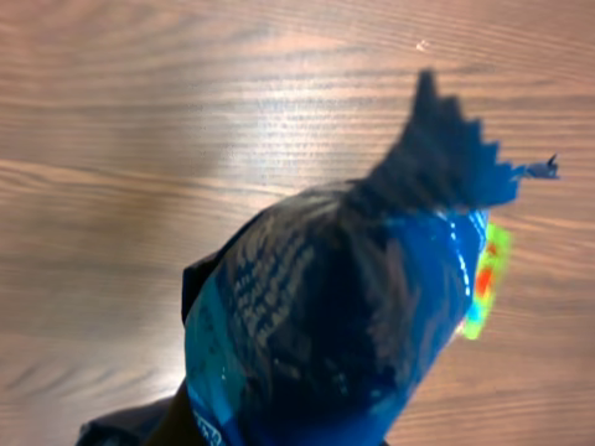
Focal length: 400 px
Report the depth value at the spot at 524,218. (Unit: mm) Reply in plain English.
The spot at 524,218 sits about 381 millimeters away.
Range to the spot at 506,314, in mm? Reply in plain English.
Somewhere near 396 millimeters.
How far back from the lens is the spot at 63,198, in mm? Reply in plain English.
Roughly 286 millimeters from the viewpoint.
Please tell me the depth of the spot at 34,400 as seen from the camera. (Unit: mm) Reply in plain English.
That's 308 millimeters.
